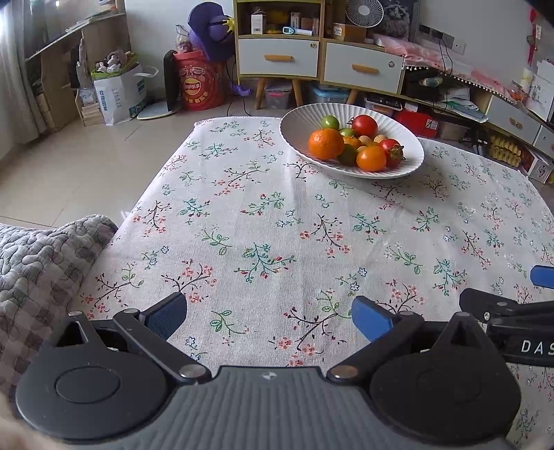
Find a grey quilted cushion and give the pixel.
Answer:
[38, 263]

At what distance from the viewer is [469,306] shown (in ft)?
0.416

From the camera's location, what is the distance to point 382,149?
27.7 cm

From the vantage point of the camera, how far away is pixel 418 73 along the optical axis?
84.8 centimetres

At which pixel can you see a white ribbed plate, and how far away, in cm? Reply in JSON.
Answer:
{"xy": [301, 121], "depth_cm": 36.1}

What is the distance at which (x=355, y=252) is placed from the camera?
0.247 meters

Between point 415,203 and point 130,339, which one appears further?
point 415,203

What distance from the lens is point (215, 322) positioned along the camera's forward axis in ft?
0.669

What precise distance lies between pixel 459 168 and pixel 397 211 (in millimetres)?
228

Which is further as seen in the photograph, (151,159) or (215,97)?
(215,97)

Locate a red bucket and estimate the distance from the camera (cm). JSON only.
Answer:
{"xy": [199, 84], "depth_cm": 111.3}

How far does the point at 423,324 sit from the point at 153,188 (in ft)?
1.103

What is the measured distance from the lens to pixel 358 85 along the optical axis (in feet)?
3.222

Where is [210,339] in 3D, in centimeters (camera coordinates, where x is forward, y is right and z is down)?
(19.4, -4.7, 8.3)

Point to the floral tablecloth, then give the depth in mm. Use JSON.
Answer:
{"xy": [277, 225], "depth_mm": 272}

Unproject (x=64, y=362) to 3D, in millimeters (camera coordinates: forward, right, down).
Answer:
(49, -58, 36)

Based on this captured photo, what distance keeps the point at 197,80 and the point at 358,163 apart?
45.93 inches

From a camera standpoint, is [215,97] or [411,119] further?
[215,97]

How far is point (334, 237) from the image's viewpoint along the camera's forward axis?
261 millimetres

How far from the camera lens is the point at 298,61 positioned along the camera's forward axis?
940mm

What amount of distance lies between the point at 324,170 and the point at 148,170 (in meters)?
0.826
